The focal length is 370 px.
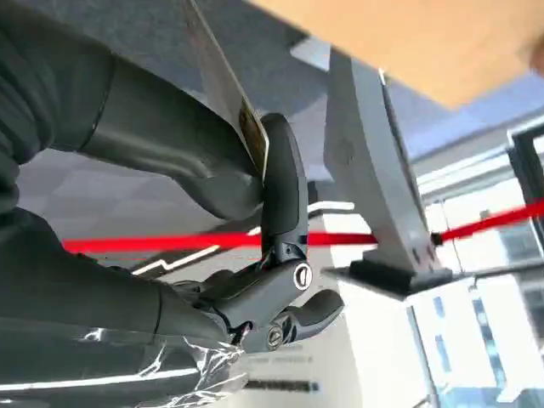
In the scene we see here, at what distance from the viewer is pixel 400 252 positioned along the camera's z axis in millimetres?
1140

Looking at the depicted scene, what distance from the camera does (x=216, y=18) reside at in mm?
1254

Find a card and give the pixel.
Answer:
(229, 97)

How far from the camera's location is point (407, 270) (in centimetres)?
112.5

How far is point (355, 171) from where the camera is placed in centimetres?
128.3

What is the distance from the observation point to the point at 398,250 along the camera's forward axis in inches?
45.13

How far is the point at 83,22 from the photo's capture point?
3.850 feet
